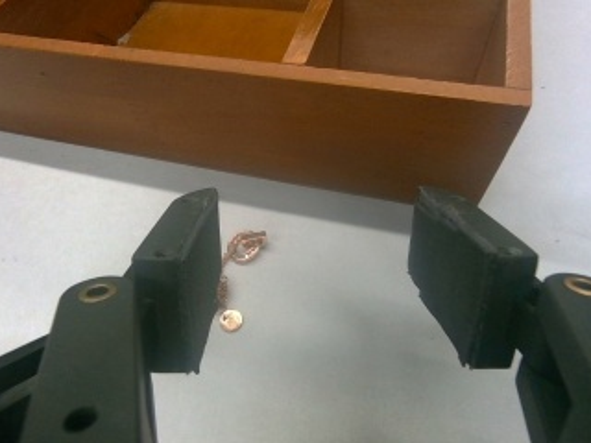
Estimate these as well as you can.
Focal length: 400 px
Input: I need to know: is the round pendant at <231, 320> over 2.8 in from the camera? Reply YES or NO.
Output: YES
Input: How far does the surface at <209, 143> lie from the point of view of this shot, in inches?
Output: 6.0
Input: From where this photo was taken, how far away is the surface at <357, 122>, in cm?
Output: 12.3
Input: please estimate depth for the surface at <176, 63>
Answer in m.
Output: 0.123
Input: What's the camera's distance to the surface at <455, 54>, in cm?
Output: 15.9
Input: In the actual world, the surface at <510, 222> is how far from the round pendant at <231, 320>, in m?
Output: 0.104
